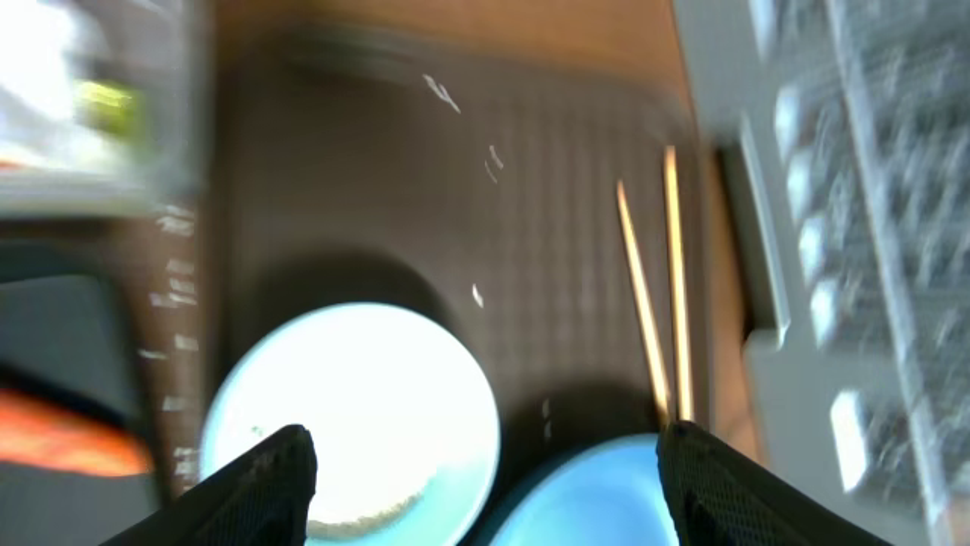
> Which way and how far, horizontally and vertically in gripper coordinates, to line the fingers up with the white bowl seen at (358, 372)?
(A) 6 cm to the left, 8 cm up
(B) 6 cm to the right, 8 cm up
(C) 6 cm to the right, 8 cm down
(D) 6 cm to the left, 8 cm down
D
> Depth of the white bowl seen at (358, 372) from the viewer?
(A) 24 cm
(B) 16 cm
A
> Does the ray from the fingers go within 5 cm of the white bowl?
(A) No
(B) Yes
A
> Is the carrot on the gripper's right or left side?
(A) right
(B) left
B
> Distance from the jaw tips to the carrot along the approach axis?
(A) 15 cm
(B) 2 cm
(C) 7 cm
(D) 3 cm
C
